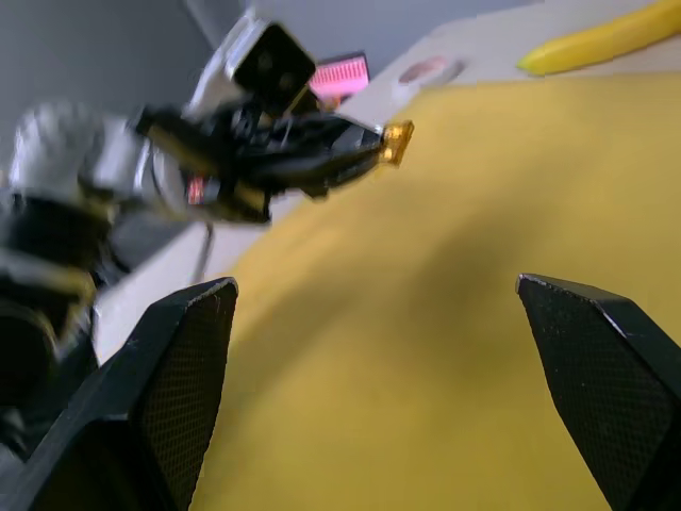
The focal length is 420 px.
Q: Which sits further from the lens, the orange fuse near (399, 142) or the spot at pixel (84, 151)?
A: spot at pixel (84, 151)
Q: What depth would a depth sensor at the camera report for the spot at pixel (190, 323) in inches? Just the number.
A: 2.9
Q: I'd like to know which is nearer the camera: the spot at pixel (173, 298) or the spot at pixel (21, 350).
A: spot at pixel (173, 298)
Q: How far is the spot at pixel (98, 257) from me, looking through this camera in inches? Just the number.
A: 11.4
